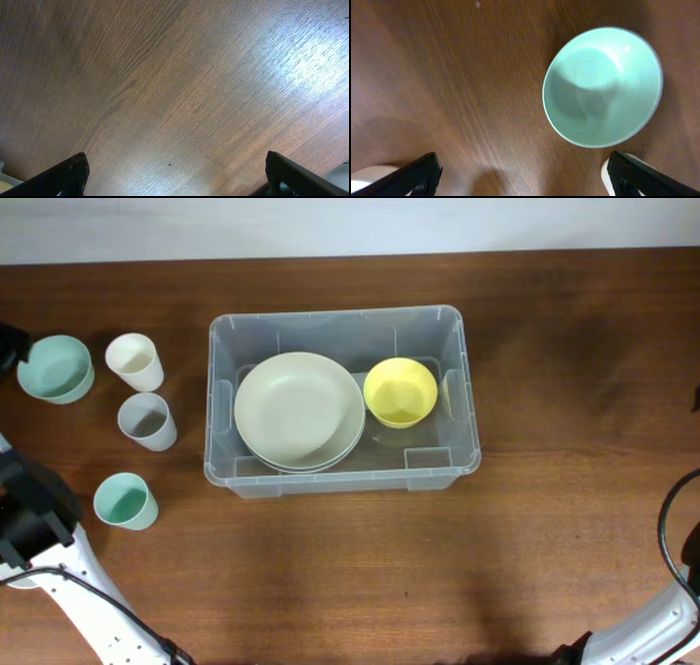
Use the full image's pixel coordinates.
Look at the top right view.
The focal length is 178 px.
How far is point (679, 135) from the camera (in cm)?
24.8
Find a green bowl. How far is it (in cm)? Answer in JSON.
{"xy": [601, 86], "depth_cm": 21.9}
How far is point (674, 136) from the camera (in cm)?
24.7
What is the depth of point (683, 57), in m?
0.22
